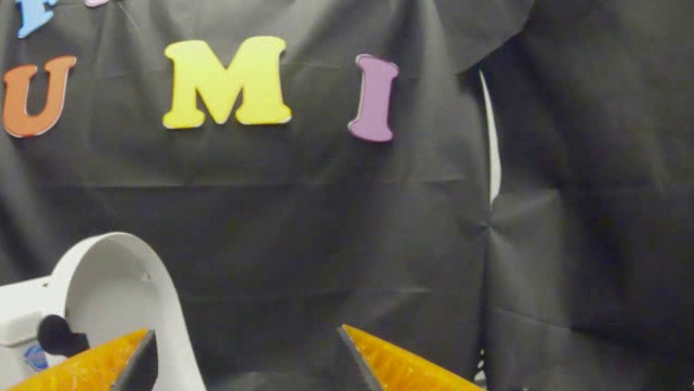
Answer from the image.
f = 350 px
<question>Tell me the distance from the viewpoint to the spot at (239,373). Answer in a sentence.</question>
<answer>It's 1061 mm away.</answer>
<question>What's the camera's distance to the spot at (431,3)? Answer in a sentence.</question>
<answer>Its depth is about 1037 mm.</answer>
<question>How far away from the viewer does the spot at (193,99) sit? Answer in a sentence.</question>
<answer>The depth is 943 mm.</answer>
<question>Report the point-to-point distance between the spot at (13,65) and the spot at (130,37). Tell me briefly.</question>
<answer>Looks like 529 mm.</answer>
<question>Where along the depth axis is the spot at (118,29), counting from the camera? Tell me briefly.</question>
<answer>872 mm.</answer>
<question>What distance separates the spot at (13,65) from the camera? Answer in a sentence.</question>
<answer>I'd say 754 mm.</answer>
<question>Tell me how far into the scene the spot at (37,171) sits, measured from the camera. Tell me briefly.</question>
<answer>About 820 mm.</answer>
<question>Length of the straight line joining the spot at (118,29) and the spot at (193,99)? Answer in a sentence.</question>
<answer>My estimate is 441 mm.</answer>
